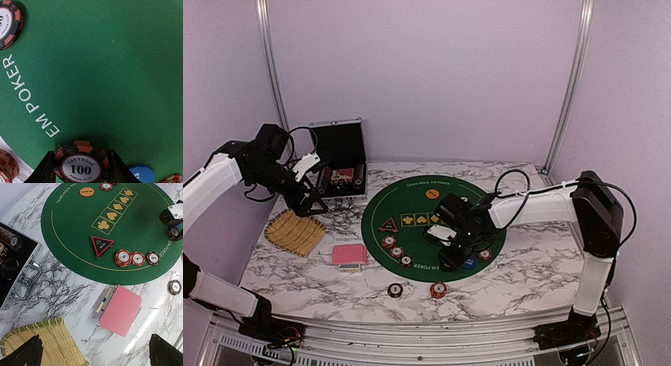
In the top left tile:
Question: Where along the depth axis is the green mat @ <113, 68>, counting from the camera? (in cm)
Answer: About 8.5 cm.

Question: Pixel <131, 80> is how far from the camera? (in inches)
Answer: About 3.4 in.

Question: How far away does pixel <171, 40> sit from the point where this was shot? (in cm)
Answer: About 8.1 cm.

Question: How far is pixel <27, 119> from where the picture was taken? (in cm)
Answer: About 9.1 cm.

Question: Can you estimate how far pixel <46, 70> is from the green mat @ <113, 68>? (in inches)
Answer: About 1.8 in.

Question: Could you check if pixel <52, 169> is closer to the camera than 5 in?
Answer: Yep.

